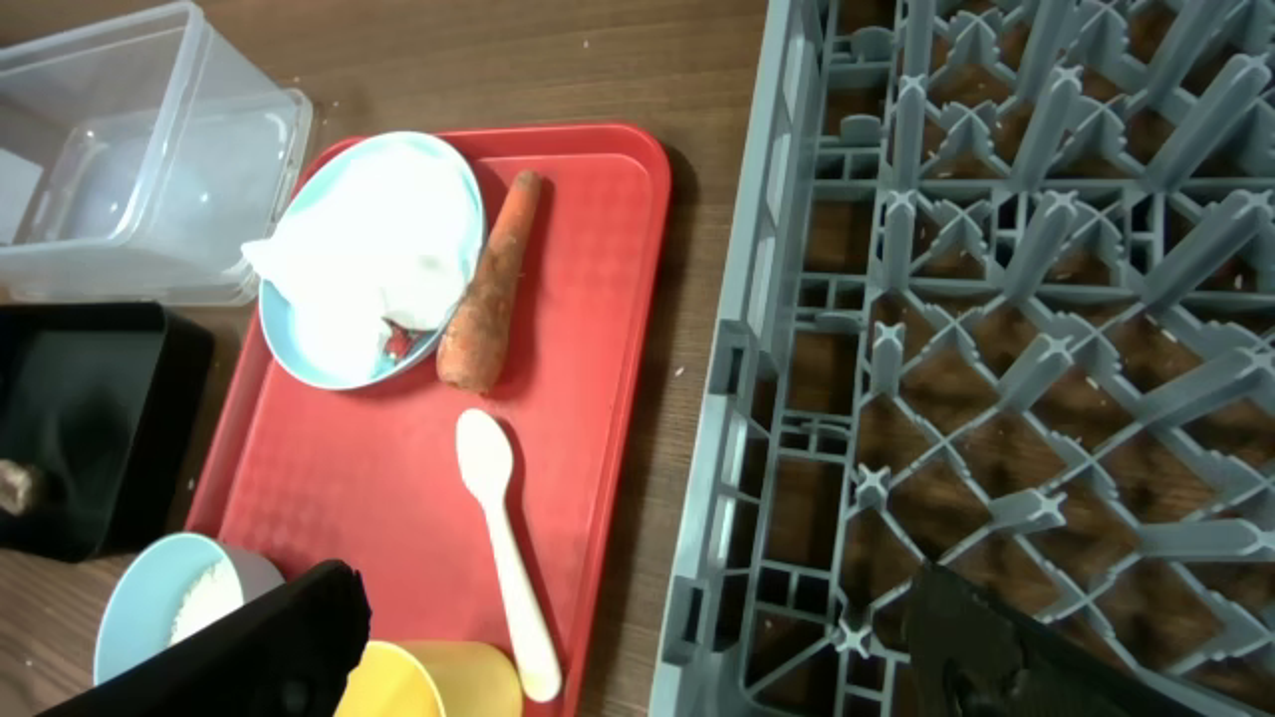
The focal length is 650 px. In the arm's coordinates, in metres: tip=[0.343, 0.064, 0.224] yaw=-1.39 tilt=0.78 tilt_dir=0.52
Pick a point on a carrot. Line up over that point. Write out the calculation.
Carrot: at (475, 337)
Where the gripper would land: (783, 570)
Error right in the picture ≈ -0.162 m
Error up in the picture ≈ 0.123 m
Picture right, in the arm's axes = (cos(yaw), sin(yaw)) = (cos(-1.39), sin(-1.39)) = (0.180, -0.984)
Picture up, in the arm's axes = (-sin(yaw), cos(yaw)) = (0.984, 0.180)
Move = error right × picture right + error up × picture up = -0.162 × (0.180, -0.984) + 0.123 × (0.984, 0.180) = (0.092, 0.182) m
Goal = tip + move = (0.343, 0.064) + (0.092, 0.182) = (0.435, 0.246) m
Length of the move = √(0.092² + 0.182²) = 0.204 m
Lined up before the move (within 0.02 m)? 0.204 ≥ 0.02, so no
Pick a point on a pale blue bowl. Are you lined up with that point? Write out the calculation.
Pale blue bowl: at (275, 311)
Where the gripper would land: (783, 570)
Error right in the picture ≈ -0.341 m
Error up in the picture ≈ 0.167 m
Picture right, in the arm's axes = (cos(yaw), sin(yaw)) = (cos(-1.39), sin(-1.39)) = (0.180, -0.984)
Picture up, in the arm's axes = (-sin(yaw), cos(yaw)) = (0.984, 0.180)
Move = error right × picture right + error up × picture up = -0.341 × (0.180, -0.984) + 0.167 × (0.984, 0.180) = (0.103, 0.366) m
Goal = tip + move = (0.343, 0.064) + (0.103, 0.366) = (0.446, 0.430) m
Length of the move = √(0.103² + 0.366²) = 0.380 m
Lined up (within 0.02 m)? 0.380 ≥ 0.02, so no
